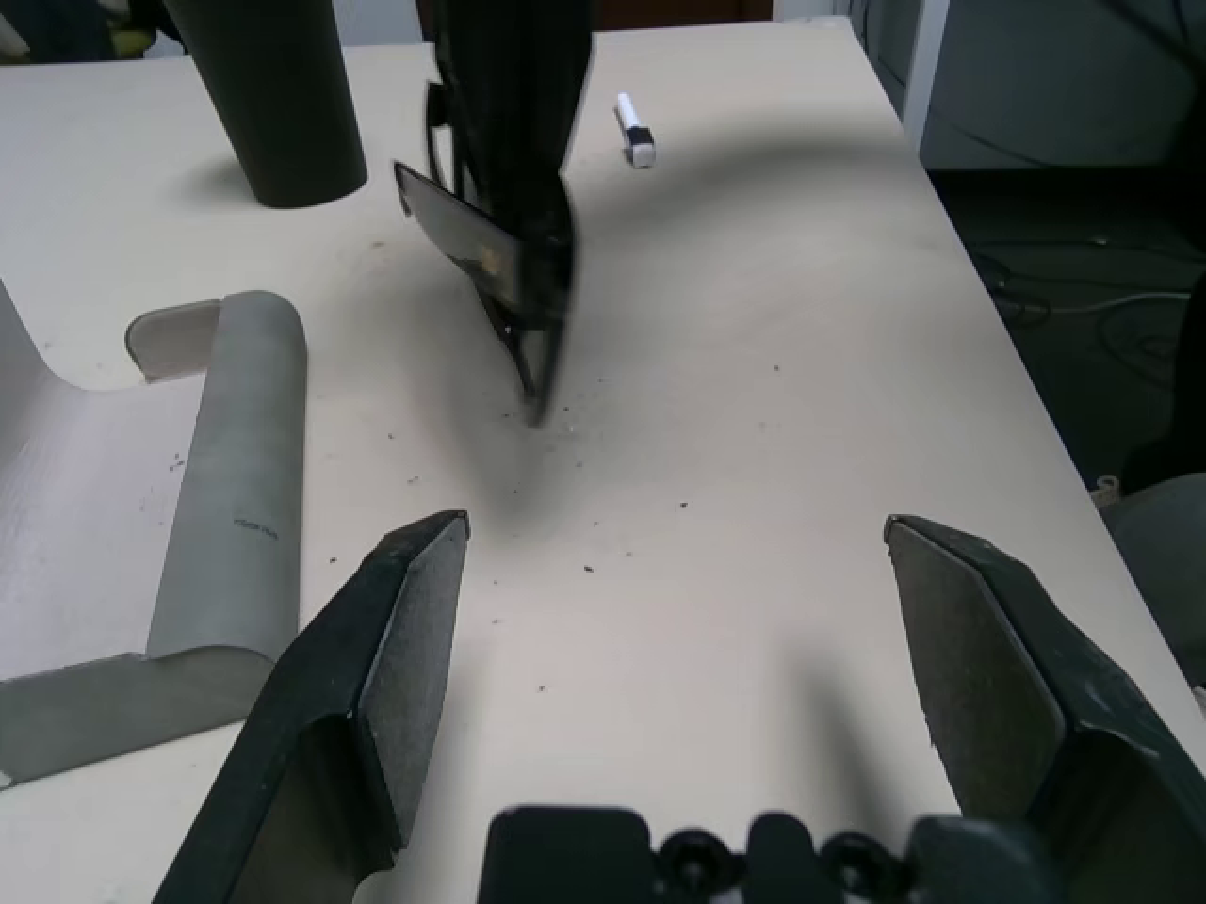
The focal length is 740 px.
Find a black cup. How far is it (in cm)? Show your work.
Pixel: (270, 61)
Endpoints: (217, 107), (346, 80)
Apparent size = √((346 − 217)² + (107 − 80)²) = 132 px
True size ≈ 6.1 cm
Distance from the camera = focal length × true size ÷ apparent size = 740 × 6.1 ÷ 132 = 34.2 cm
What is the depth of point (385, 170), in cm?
40.2
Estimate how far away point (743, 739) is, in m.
0.14
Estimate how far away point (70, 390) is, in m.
0.25
